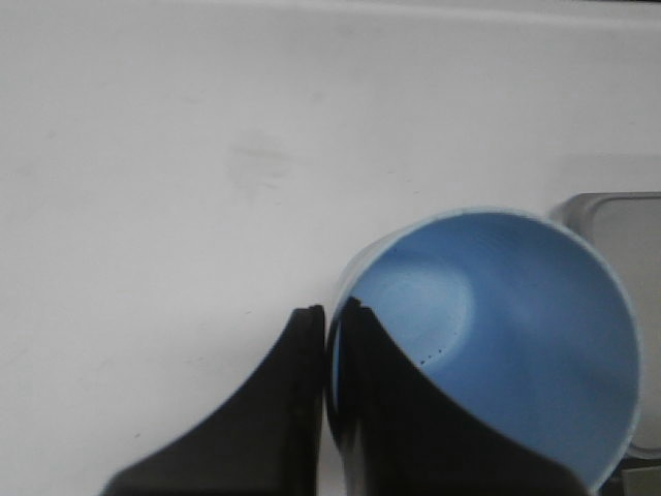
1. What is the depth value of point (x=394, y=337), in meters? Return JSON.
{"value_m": 0.186}
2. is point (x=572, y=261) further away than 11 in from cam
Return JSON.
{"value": false}
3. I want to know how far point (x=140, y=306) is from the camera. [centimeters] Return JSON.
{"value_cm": 28.8}
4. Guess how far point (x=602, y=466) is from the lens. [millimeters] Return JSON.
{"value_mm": 133}
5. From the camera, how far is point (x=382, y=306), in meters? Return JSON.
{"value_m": 0.185}
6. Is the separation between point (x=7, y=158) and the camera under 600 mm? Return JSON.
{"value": true}
